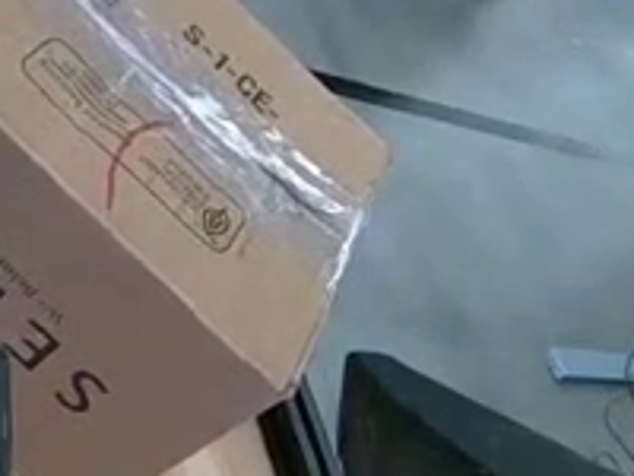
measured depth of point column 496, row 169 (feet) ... 10.4
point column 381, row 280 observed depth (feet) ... 8.0
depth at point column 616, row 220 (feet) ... 11.6
